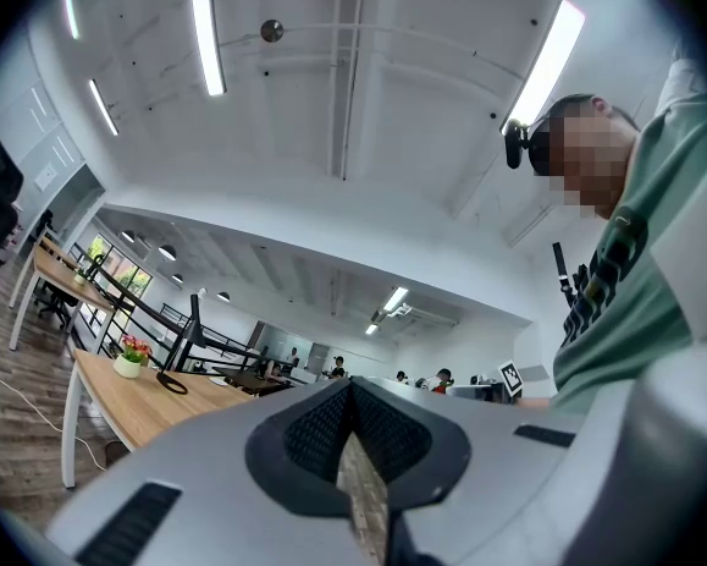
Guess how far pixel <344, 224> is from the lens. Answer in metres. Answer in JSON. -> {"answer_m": 1.92}
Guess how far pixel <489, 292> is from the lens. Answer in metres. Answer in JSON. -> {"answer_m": 1.72}
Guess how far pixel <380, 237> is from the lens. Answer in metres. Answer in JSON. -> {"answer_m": 1.88}
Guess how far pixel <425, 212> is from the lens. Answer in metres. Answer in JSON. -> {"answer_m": 2.16}
